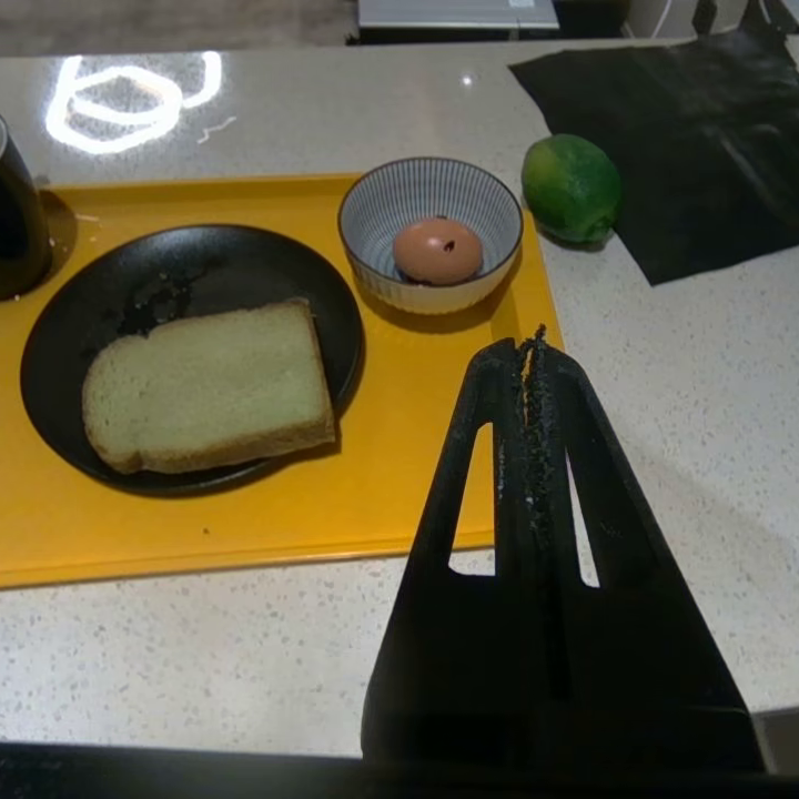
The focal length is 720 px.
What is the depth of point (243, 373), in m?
0.411
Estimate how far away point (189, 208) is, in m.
0.524
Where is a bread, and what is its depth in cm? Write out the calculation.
Pixel: (205, 397)
Opposite edges: (83, 412), (323, 372)
Size in the image = sqrt((323 - 83)^2 + (412 - 372)^2) = 243 px
True size: about 13.5 cm
Distance from the camera = focal length * true size / size in the image = 720 * 13.5 / 243 = 40.0 cm
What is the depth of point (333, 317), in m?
0.456
